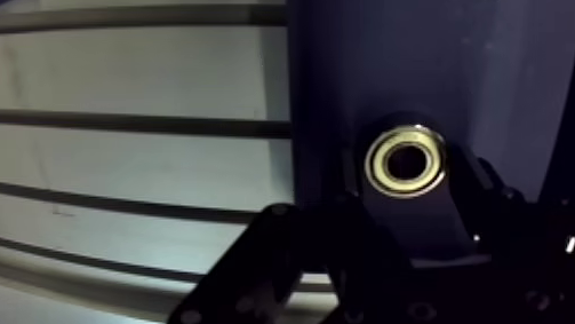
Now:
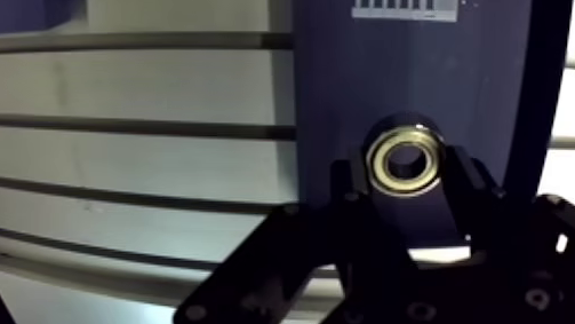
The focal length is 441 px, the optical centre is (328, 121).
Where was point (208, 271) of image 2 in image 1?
[194, 283]
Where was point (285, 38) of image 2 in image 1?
[278, 12]
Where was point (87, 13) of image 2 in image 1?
out of view
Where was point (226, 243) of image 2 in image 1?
[212, 254]
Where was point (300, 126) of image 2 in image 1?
[295, 121]
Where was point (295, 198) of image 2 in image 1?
[290, 202]
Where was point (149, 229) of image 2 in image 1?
[125, 237]
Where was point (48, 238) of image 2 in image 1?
[19, 242]
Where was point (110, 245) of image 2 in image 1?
[84, 252]
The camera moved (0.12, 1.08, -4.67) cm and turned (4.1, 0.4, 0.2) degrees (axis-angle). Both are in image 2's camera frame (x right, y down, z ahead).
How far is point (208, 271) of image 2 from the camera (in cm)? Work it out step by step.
Same point in image 1: (194, 283)
Lens distortion: too large to triangulate
Estimated depth ≈ 27.7 cm
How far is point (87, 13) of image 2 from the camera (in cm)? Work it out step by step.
Same point in image 1: out of view, so can't triangulate
Estimated depth ≈ 20.6 cm
